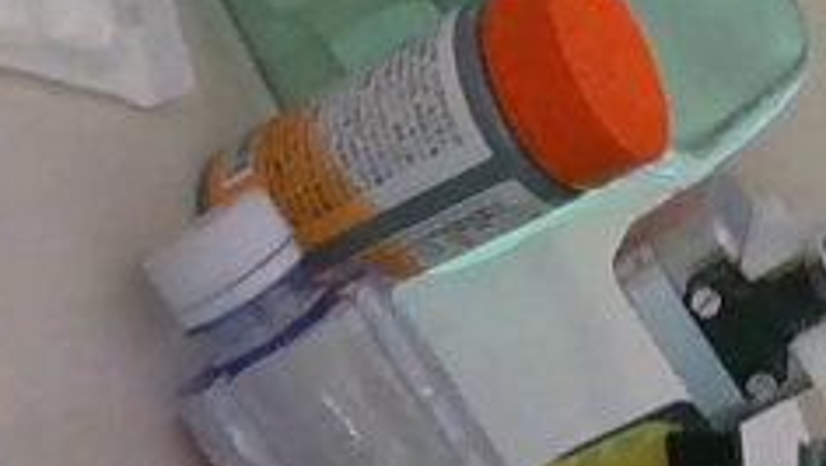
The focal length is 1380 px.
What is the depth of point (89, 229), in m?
0.32
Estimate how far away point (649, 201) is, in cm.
58.1
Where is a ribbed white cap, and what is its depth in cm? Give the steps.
Position in the image: (236, 254)
Endpoints: (163, 300), (282, 221)
Apparent size = sqrt((282 - 163)^2 + (300 - 221)^2) = 143 px
Real size: about 3.3 cm
Depth = focal length * real size / apparent size = 1380 * 3.3 / 143 = 31.8 cm
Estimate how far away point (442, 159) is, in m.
0.31
